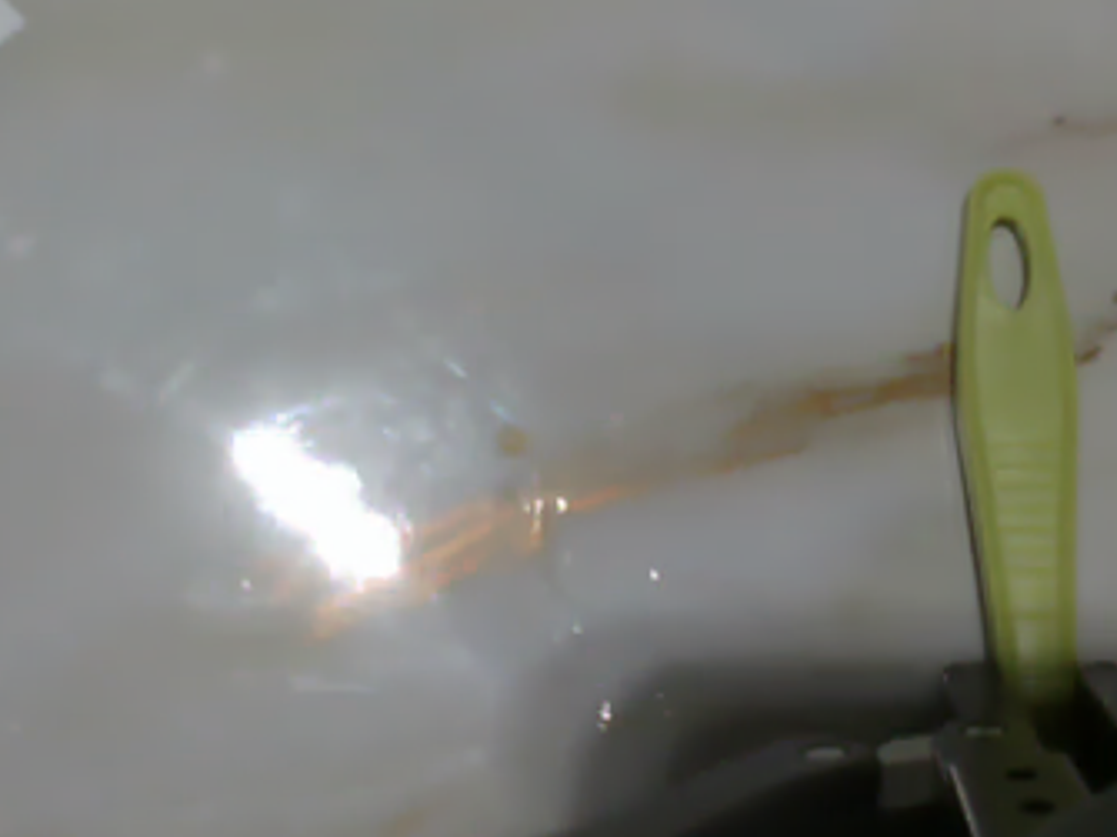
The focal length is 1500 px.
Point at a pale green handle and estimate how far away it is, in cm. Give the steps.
Location: (1011, 338)
Endpoints: (961, 443), (1075, 443)
Size in the image = 1075 − 961 = 114 px
Real size ≈ 1.6 cm
Depth = focal length × real size ÷ size in the image = 1500 × 1.6 ÷ 114 = 21.1 cm
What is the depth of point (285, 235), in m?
0.207
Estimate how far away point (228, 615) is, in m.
0.197
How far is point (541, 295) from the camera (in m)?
0.212
